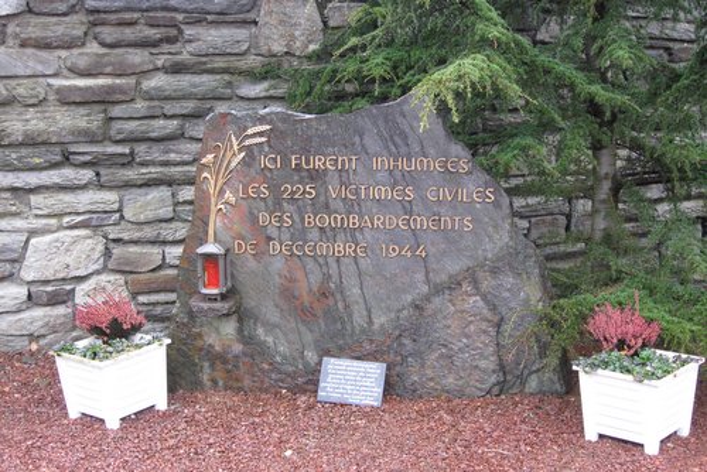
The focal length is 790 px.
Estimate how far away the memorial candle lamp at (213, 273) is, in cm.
377.3
